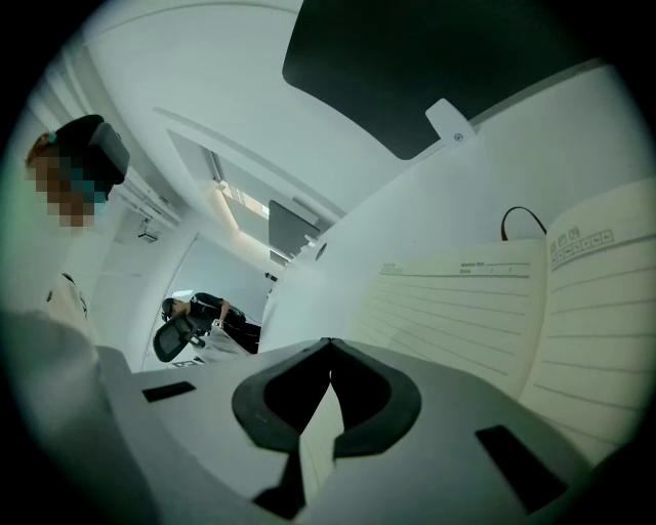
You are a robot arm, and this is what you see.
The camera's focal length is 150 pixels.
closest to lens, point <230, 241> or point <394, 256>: Point <394, 256>
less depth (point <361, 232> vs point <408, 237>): Point <408, 237>
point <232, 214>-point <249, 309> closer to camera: Point <232, 214>
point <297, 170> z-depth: 491 millimetres
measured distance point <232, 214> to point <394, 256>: 2215 millimetres
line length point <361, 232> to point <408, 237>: 142 millimetres
